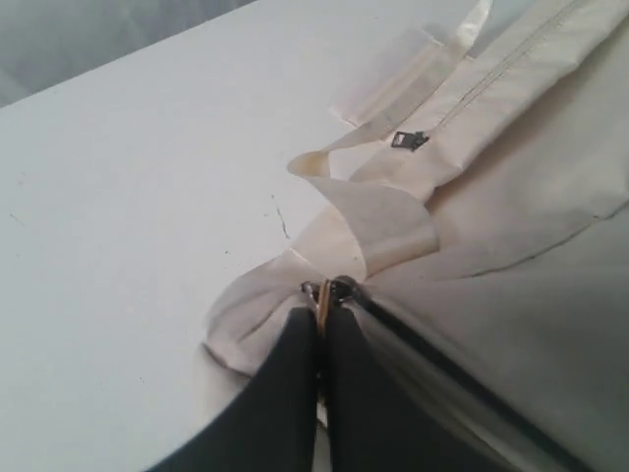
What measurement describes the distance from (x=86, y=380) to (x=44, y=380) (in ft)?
0.119

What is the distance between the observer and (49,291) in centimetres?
40.7

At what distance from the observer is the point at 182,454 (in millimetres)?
63

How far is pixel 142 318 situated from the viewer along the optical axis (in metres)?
0.375

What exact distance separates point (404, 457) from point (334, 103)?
38.6cm

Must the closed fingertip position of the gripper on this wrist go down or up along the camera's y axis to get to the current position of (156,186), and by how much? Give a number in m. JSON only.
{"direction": "up", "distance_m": 0.057}

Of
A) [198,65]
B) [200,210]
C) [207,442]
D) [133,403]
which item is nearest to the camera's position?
[207,442]

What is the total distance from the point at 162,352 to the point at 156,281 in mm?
58

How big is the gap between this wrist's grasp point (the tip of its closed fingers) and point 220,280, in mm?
266

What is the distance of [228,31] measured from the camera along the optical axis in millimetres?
515

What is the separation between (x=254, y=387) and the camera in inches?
3.23

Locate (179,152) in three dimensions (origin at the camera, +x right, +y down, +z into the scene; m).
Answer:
(-0.124, -0.057, 0.448)

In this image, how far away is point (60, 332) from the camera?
0.385 metres

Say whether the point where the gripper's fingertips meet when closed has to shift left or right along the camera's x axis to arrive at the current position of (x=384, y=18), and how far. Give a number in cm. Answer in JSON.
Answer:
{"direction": "right", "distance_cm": 6.6}

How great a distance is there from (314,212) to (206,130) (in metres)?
0.146

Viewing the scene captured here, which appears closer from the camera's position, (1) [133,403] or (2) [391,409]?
(2) [391,409]

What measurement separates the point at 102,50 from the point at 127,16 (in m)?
0.052

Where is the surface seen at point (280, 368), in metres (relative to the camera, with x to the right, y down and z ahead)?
(-0.006, 0.028, 0.087)

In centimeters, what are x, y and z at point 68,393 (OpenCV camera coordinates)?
(-18.0, 13.2, 35.9)

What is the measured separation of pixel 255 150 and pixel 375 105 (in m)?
0.112

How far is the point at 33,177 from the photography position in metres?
0.477

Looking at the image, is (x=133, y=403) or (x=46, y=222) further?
(x=46, y=222)

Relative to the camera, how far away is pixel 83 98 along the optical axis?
1.700 ft

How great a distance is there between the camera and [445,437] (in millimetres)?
68

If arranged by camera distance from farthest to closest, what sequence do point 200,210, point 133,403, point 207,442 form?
point 200,210 > point 133,403 > point 207,442

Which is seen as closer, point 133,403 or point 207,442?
point 207,442

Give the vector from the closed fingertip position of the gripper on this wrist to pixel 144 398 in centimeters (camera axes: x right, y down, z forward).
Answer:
(-12.0, 9.8, 22.4)
